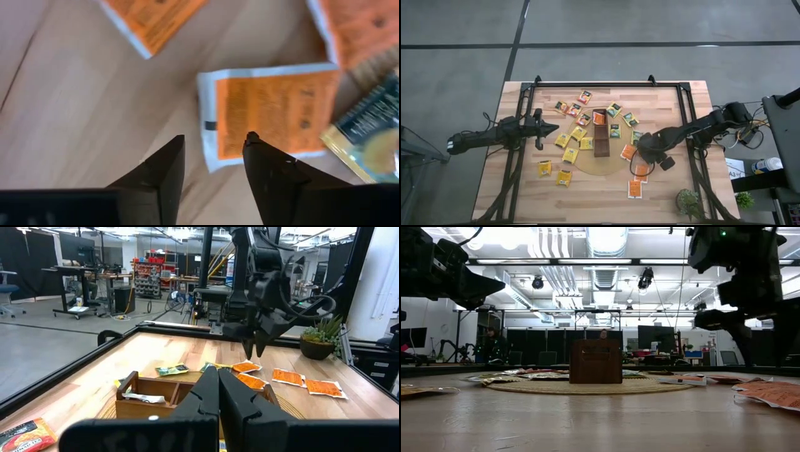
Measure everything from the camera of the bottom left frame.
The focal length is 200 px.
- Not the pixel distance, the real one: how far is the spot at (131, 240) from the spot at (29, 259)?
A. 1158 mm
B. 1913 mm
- B.
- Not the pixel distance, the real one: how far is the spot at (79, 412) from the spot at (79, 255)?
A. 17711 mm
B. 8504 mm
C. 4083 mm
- C.
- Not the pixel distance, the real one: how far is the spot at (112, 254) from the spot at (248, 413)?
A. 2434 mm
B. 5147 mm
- B.
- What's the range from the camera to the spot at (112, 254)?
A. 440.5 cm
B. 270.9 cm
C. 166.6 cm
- A.
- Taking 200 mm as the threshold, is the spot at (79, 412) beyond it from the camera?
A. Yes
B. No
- A.
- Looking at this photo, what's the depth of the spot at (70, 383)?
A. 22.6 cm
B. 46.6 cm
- B.
